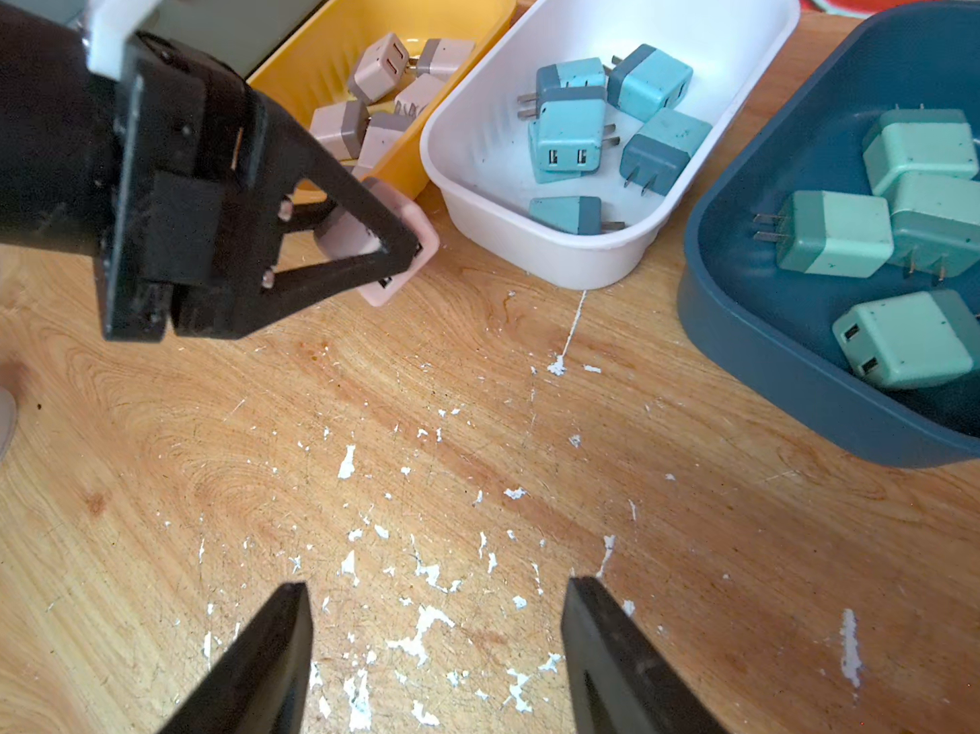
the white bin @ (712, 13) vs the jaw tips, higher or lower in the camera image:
higher
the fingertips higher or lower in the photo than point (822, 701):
higher
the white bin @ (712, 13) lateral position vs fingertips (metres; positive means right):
+0.205
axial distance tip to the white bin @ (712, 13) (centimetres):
34.7
